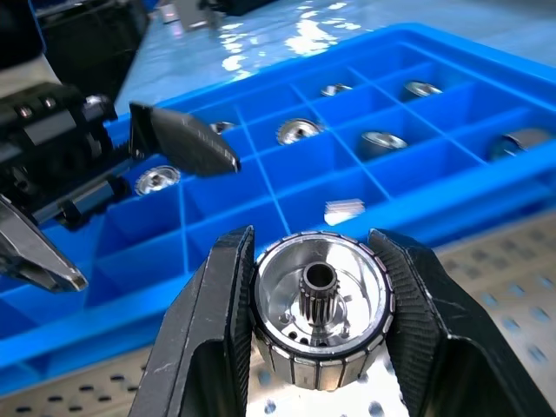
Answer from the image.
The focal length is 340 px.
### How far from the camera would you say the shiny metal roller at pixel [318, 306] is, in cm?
7.4 cm.

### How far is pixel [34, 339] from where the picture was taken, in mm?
142 mm.

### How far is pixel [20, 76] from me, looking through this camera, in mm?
145 mm.

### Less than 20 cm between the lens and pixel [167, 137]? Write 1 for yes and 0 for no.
1

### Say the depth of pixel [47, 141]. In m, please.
0.141 m.

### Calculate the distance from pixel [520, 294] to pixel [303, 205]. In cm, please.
11.8 cm.

